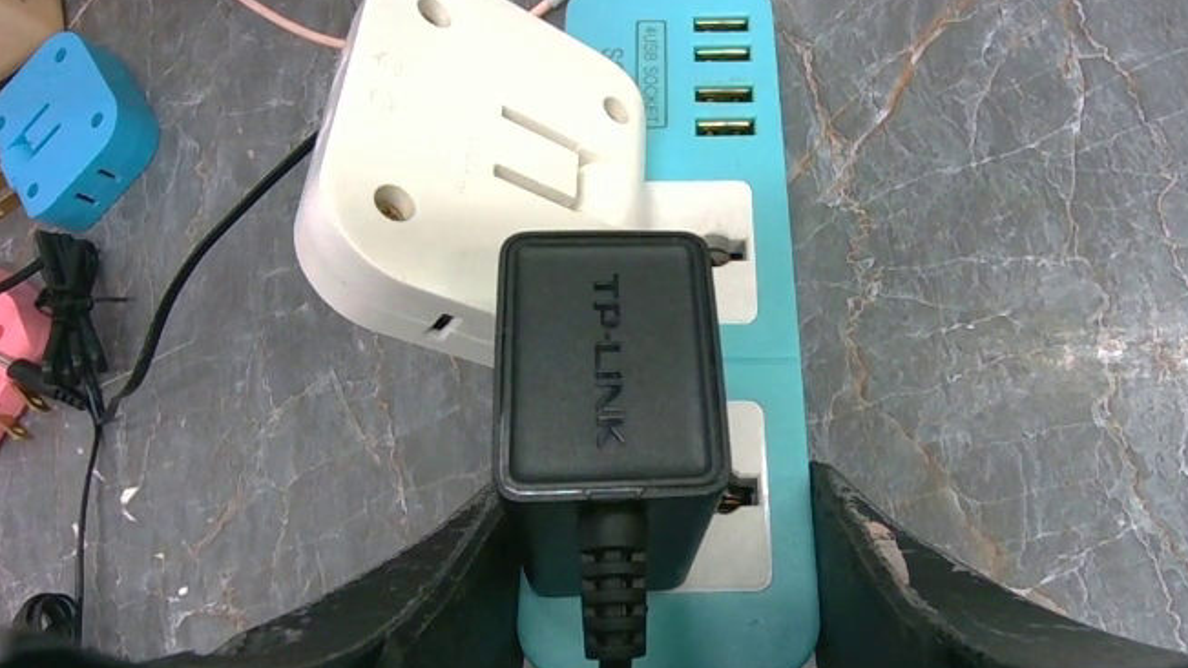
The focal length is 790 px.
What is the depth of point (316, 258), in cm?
11.0
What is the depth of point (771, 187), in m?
0.16
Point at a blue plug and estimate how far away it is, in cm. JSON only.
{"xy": [70, 117], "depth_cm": 28.2}
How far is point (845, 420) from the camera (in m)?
0.19
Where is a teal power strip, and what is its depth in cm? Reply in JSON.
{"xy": [688, 31], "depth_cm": 17.4}
